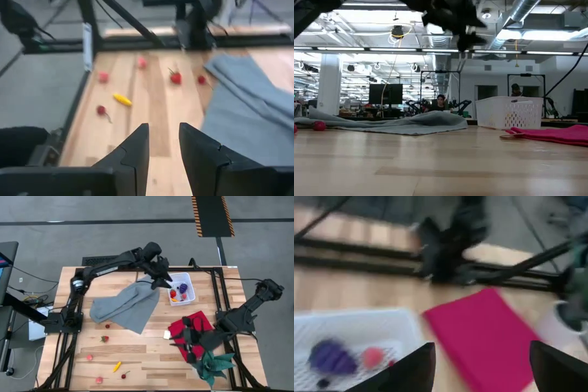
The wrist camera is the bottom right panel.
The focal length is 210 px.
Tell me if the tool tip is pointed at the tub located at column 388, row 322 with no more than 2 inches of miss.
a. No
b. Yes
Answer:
a.
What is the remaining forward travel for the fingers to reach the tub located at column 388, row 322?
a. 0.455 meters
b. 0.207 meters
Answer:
b.
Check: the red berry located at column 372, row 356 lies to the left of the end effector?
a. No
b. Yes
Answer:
b.
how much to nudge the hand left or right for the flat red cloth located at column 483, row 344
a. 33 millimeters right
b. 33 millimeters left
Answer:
a.
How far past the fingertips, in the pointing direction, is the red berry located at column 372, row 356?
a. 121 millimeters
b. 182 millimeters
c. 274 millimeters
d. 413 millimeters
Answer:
b.
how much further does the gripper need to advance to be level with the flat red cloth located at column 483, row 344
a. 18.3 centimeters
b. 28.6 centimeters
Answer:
b.
